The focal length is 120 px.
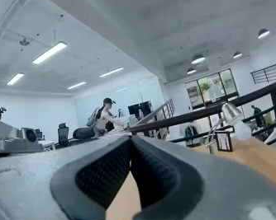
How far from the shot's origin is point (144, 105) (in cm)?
459.1

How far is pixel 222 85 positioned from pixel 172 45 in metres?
4.344

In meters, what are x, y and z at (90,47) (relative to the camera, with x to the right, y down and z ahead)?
(-1.777, -2.241, 3.978)

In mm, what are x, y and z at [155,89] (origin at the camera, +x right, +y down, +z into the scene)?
(827, -975, 5980)

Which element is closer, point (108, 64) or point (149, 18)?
point (149, 18)

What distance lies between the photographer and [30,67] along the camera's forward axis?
3.971 metres

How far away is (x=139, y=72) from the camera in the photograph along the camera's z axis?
6079 mm

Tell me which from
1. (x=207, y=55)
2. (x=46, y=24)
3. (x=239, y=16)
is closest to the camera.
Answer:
(x=46, y=24)

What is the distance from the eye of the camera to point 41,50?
324.6 cm

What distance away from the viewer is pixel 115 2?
1.355 metres

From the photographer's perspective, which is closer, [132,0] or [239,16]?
[132,0]

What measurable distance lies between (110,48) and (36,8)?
3110mm

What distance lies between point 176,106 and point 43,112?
738.5 centimetres

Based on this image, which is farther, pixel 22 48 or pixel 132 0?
pixel 22 48

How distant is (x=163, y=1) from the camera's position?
2.503 meters

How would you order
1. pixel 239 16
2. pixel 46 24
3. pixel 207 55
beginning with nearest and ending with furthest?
pixel 46 24 < pixel 239 16 < pixel 207 55

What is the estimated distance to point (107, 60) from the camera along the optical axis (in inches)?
216.91

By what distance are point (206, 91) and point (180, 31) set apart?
14.487 feet

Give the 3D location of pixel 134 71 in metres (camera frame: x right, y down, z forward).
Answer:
(-0.140, -1.903, 6.100)

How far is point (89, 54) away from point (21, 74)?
265.3cm

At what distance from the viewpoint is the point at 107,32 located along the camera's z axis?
1290mm

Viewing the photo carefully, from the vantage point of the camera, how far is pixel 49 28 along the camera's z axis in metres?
2.396

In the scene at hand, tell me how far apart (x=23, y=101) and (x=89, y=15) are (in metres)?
6.328
